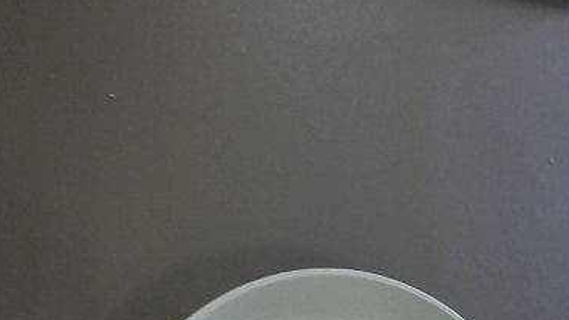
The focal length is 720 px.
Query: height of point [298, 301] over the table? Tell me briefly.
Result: Point [298, 301] is 1.9 cm above the table.
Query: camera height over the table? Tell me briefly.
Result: The camera is 29.8 cm above the table.
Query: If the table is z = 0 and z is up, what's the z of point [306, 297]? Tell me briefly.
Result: Point [306, 297] is 2.0 cm above the table.
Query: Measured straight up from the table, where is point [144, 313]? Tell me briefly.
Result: Relative to the table, the height of point [144, 313] is 0.0 cm.
